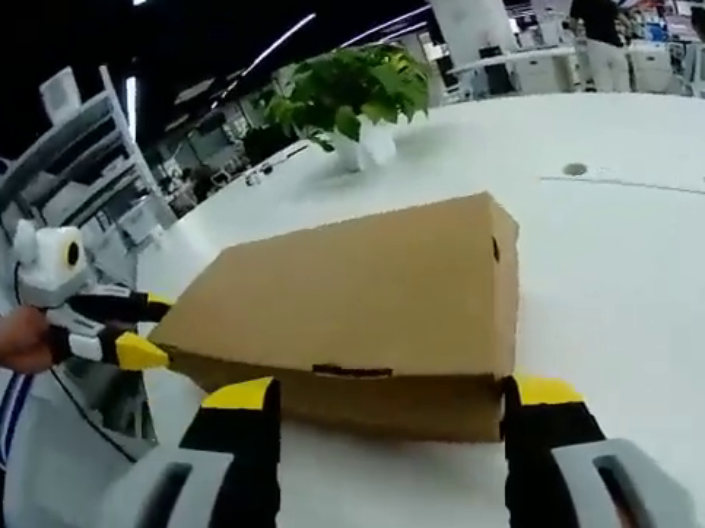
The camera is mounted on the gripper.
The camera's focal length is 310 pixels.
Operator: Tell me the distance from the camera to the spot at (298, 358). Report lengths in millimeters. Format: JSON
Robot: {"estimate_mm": 146}
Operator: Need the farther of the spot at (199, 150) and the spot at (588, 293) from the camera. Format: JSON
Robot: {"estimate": "spot at (199, 150)"}
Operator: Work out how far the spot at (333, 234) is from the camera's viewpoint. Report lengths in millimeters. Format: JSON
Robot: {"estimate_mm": 249}
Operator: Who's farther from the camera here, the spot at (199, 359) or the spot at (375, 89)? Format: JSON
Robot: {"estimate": "spot at (375, 89)"}
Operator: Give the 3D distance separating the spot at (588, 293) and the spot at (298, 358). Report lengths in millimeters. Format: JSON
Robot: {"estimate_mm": 220}
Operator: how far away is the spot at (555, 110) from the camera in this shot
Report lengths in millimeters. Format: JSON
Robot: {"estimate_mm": 550}
